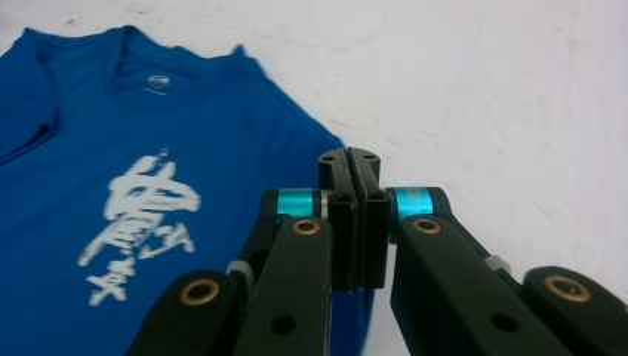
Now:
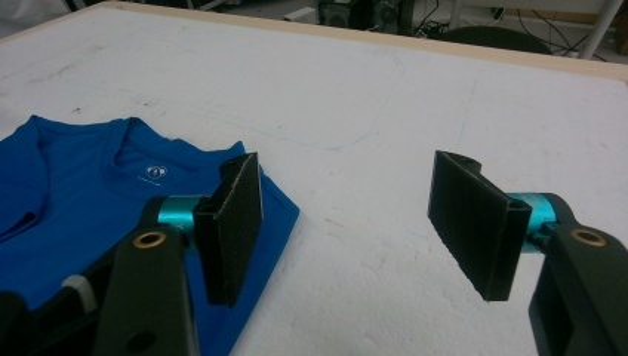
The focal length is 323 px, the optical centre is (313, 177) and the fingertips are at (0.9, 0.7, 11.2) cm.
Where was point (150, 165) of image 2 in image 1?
[152, 75]
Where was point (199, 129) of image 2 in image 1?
[198, 36]
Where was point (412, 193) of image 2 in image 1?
[421, 93]
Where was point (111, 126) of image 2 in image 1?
[108, 37]
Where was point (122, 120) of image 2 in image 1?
[117, 30]
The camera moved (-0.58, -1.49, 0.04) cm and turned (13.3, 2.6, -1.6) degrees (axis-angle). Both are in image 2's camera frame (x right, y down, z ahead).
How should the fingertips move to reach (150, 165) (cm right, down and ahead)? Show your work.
Same point in image 1: (152, 75)
Lens distortion: small
With the camera's turn undone = (152, 75) rotated by (-13.3, -2.6, 1.6) degrees = (143, 147)
Shift in y = 147 - 165 = -18 px
Pixels from centre = 147 - 177 = -30 px
Depth = (focal length · move down - pixels from centre · move ahead) / shift = (323 · (-1.49) - (-30) · 0.04) / (-18) = (-481.27 - (-1.2)) / (-18) = -480.07 / (-18) = 26.7 cm
Right of the camera = (x - centre x) · depth / focal length = (150 - 313) · 26.7 / 323 = -13.5 cm
Down from the camera = (y - centre y) · depth / focal length = (165 - 177) · 26.7 / 323 = -1.0 cm
From the fingertips = (right, down, depth) - fingertips = (-13.5, -1.0, 26.7) - (0.9, 0.7, 11.2) = (-14.4, -1.7, 15.5) cm
Between the fingers? no
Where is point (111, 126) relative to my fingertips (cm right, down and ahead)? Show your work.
Same point in image 1: (108, 37)
Lens distortion: small, but the parallax is too slight for a reliable depth
Estimated depth ≈ 29.3 cm
Right of the camera ≈ -18.5 cm
Down from the camera ≈ -4.6 cm
From the fingertips = (right, down, depth) - fingertips = (-18.5, -4.6, 29.3) - (0.9, 0.7, 11.2) = (-19.4, -5.3, 18.1) cm
Between the fingers? no
